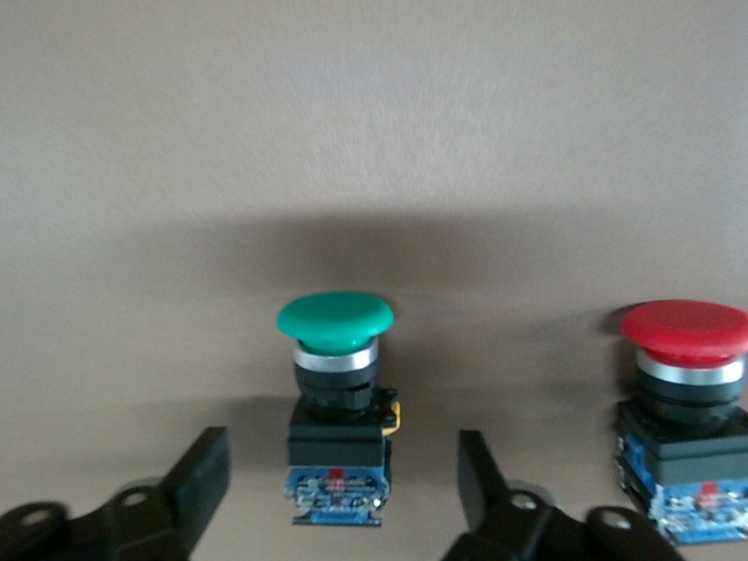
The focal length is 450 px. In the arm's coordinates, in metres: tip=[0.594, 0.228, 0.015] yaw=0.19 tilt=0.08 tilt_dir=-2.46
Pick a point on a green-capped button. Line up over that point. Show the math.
Green-capped button: at (337, 392)
Spot straight below the gripper: (347, 446)
Error right in the image ~ -0.002 m
Error up in the image ~ 0.024 m
Image right, in the arm's axes = (cos(yaw), sin(yaw)) = (cos(0.19), sin(0.19)) = (0.982, 0.189)
Image up, in the arm's axes = (-sin(yaw), cos(yaw)) = (-0.189, 0.982)
Move = error right * image right + error up * image up = -0.002 * (0.982, 0.189) + 0.024 * (-0.189, 0.982) = (-0.007, 0.023) m
Target = tip + move = (0.594, 0.228) + (-0.007, 0.023) = (0.587, 0.251) m
Distance to move = sqrt((-0.007)**2 + 0.023**2) = 0.024 m
Lined up already (within 0.02 m)? 0.024 >= 0.02, so no
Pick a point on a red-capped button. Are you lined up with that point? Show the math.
Red-capped button: at (684, 403)
Spot straight below the gripper: (347, 446)
Error right in the image ~ 0.113 m
Error up in the image ~ 0.021 m
Image right, in the arm's axes = (cos(yaw), sin(yaw)) = (cos(0.19), sin(0.19)) = (0.982, 0.189)
Image up, in the arm's axes = (-sin(yaw), cos(yaw)) = (-0.189, 0.982)
Move = error right * image right + error up * image up = 0.113 * (0.982, 0.189) + 0.021 * (-0.189, 0.982) = (0.107, 0.042) m
Target = tip + move = (0.594, 0.228) + (0.107, 0.042) = (0.701, 0.270) m
Distance to move = sqrt(0.107**2 + 0.042**2) = 0.115 m
Lined up (within 0.02 m)? 0.115 >= 0.02, so no
